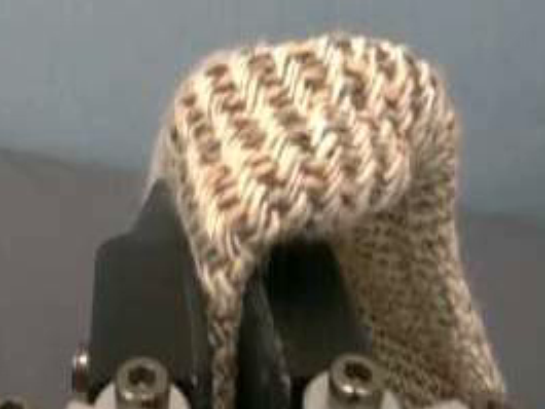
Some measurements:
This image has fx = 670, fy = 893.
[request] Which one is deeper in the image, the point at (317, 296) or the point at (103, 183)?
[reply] the point at (103, 183)
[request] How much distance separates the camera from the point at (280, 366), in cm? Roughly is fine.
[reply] ~10 centimeters
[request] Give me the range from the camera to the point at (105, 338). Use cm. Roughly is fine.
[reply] ~10 centimeters
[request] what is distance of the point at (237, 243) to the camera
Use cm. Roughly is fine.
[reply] ~11 centimeters
